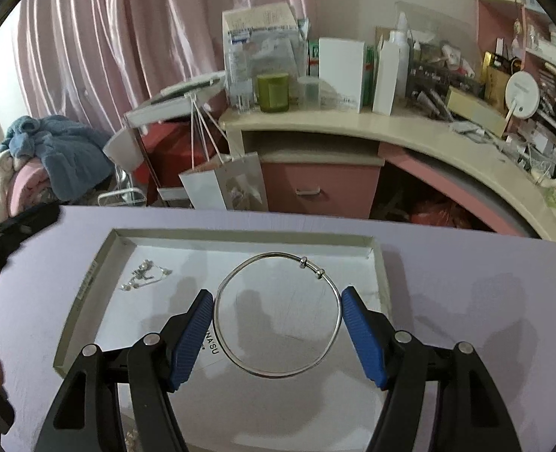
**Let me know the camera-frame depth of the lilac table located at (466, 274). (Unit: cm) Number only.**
18.2

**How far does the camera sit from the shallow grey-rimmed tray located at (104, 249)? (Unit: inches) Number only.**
8.6

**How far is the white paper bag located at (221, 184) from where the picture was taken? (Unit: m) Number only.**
0.504

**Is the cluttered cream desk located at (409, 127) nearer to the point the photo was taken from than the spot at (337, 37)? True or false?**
true

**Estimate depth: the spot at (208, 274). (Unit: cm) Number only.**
21.2

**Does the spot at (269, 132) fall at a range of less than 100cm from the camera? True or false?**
true

